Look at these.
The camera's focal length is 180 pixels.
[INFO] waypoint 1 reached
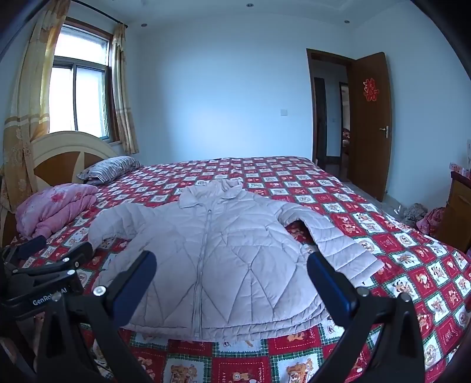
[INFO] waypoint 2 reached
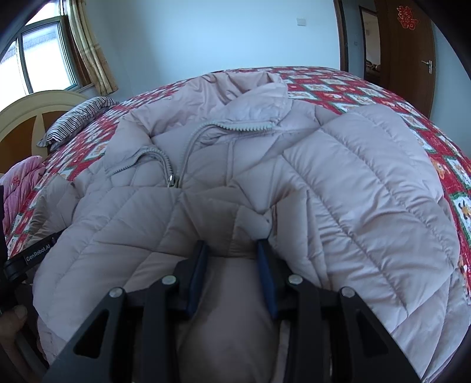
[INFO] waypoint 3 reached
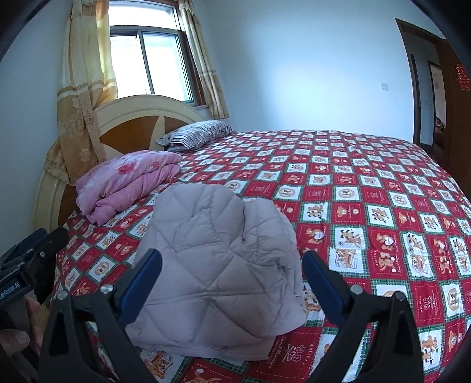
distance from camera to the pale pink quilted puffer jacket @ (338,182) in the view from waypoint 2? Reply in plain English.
Looking through the camera, the pale pink quilted puffer jacket @ (338,182) in the view from waypoint 2 is about 12cm away.
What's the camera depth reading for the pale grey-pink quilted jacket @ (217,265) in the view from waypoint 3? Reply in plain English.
The depth of the pale grey-pink quilted jacket @ (217,265) in the view from waypoint 3 is 22cm.
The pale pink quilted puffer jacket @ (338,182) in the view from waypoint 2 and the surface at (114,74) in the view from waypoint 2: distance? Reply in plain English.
The straight-line distance between the pale pink quilted puffer jacket @ (338,182) in the view from waypoint 2 and the surface at (114,74) in the view from waypoint 2 is 230cm.
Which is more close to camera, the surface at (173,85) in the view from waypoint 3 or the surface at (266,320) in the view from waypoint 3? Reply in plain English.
Out of the surface at (173,85) in the view from waypoint 3 and the surface at (266,320) in the view from waypoint 3, closest to the camera is the surface at (266,320) in the view from waypoint 3.
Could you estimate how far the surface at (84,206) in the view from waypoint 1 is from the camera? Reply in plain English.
The estimated depth of the surface at (84,206) in the view from waypoint 1 from the camera is 76cm.
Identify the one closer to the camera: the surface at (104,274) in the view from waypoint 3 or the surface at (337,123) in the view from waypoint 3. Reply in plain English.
Comparing the surface at (104,274) in the view from waypoint 3 with the surface at (337,123) in the view from waypoint 3, the nearer to the camera is the surface at (104,274) in the view from waypoint 3.
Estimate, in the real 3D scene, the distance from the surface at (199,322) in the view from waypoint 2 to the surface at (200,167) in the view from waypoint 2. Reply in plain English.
As the crow flies, the surface at (199,322) in the view from waypoint 2 to the surface at (200,167) in the view from waypoint 2 is 14cm.
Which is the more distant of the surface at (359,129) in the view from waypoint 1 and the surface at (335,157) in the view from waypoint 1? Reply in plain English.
From the camera's viewpoint, the farther of the surface at (359,129) in the view from waypoint 1 and the surface at (335,157) in the view from waypoint 1 is the surface at (335,157) in the view from waypoint 1.
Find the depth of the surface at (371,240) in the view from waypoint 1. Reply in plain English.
The depth at the surface at (371,240) in the view from waypoint 1 is 39cm.
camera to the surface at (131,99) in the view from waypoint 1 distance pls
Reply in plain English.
The surface at (131,99) in the view from waypoint 1 is at a depth of 188cm.
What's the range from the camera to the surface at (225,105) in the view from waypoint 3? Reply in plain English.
The depth at the surface at (225,105) in the view from waypoint 3 is 186cm.
